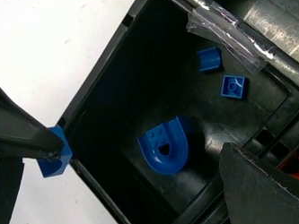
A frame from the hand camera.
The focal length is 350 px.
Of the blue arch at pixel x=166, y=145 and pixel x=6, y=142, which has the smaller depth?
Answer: Pixel x=6, y=142.
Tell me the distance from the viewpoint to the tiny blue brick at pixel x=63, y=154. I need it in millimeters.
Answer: Around 145 mm.
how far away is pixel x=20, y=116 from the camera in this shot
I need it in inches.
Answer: Around 5.5 in.
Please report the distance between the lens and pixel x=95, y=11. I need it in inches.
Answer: Around 13.4 in.
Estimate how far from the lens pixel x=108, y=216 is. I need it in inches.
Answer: Around 13.2 in.
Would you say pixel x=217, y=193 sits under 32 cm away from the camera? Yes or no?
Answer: Yes.
